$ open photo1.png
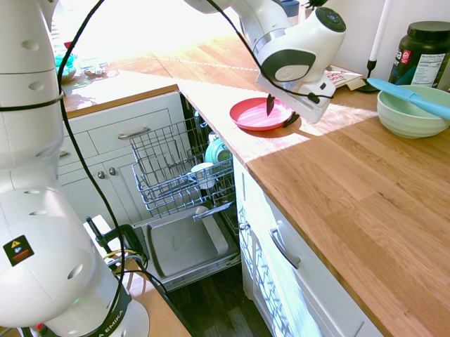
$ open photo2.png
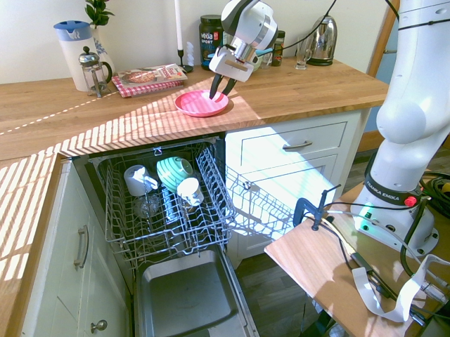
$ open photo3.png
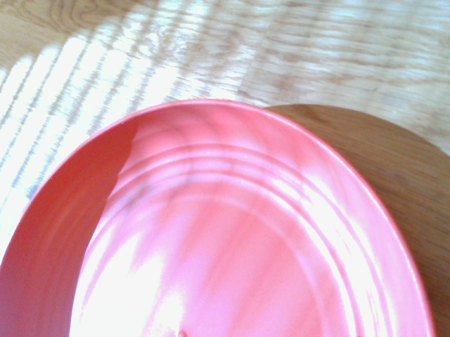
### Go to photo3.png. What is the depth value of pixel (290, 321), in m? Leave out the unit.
0.167

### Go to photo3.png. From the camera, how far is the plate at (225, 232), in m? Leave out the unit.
0.188

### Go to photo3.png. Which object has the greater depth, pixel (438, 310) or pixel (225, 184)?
pixel (225, 184)

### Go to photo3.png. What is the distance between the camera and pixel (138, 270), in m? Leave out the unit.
0.201

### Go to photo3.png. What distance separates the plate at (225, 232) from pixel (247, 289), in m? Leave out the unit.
0.026

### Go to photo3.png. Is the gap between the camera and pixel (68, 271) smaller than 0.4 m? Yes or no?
Yes.

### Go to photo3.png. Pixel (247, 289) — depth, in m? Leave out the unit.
0.177

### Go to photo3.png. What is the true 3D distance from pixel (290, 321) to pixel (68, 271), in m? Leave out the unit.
0.109

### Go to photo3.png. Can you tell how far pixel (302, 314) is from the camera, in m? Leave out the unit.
0.166

